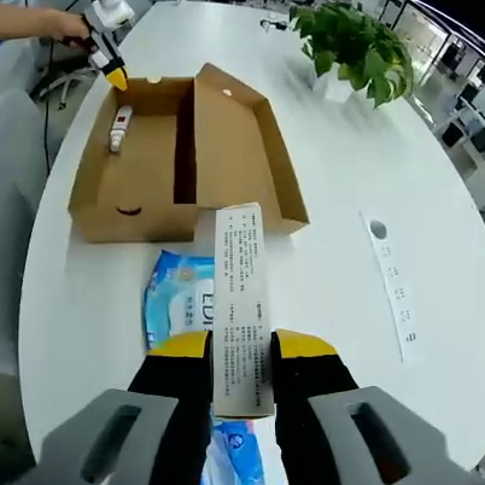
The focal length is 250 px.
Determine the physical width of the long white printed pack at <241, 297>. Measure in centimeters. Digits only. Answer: 2.6
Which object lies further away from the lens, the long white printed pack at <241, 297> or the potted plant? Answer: potted plant
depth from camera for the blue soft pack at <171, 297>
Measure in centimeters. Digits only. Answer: 26.6
